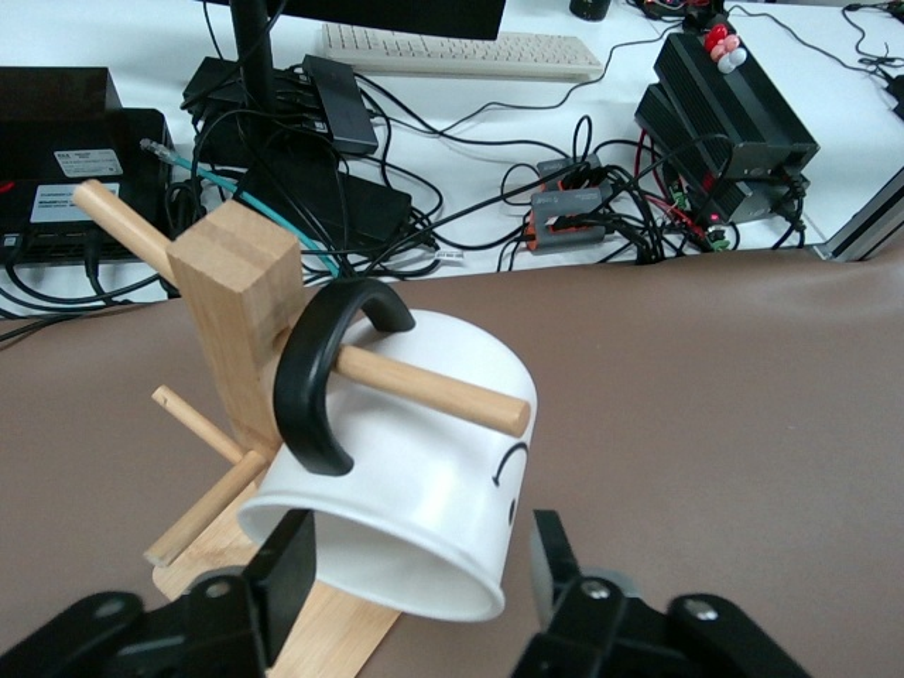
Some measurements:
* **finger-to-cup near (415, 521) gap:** 0.5 inches.
